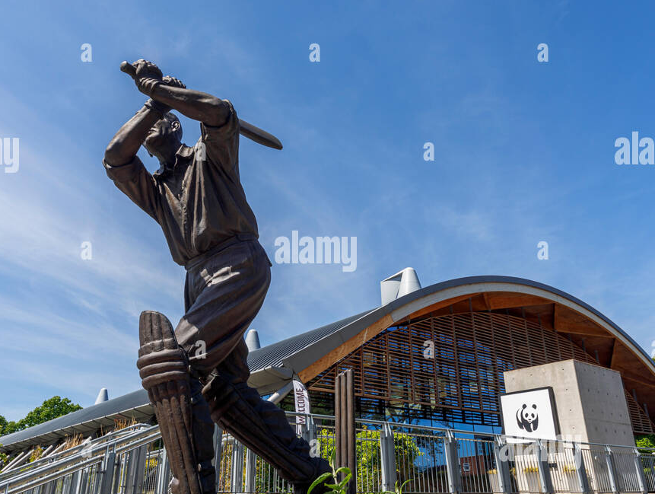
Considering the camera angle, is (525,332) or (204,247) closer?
(204,247)

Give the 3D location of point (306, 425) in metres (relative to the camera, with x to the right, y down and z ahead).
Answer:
(-0.35, 3.03, 8.23)

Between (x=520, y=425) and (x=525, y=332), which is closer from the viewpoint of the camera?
(x=520, y=425)

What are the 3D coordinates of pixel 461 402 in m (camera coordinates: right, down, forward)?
(5.75, 6.70, 21.14)

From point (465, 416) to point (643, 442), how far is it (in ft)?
44.6

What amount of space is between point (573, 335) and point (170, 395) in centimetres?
3113

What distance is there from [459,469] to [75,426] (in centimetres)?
2079

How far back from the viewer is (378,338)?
63.9 ft

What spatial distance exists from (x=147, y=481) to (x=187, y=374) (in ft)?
24.3

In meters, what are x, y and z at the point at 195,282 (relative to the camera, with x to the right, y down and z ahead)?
(-0.87, 0.23, 3.23)

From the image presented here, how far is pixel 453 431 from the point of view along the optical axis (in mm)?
9204

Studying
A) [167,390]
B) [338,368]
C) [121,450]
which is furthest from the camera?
[338,368]

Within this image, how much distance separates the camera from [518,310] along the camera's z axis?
26.8m

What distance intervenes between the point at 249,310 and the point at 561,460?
1141 centimetres

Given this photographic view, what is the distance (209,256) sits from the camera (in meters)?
3.22

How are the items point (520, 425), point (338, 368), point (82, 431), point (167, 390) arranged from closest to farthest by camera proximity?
point (167, 390) → point (520, 425) → point (338, 368) → point (82, 431)

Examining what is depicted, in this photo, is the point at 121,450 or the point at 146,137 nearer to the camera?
the point at 146,137

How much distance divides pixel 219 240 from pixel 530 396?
45.6 ft

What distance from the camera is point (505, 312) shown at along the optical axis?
26.0m

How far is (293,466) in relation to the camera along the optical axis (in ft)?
10.4

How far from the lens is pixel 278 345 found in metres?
20.6

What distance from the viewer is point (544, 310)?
89.5 feet

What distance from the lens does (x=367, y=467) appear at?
819 centimetres
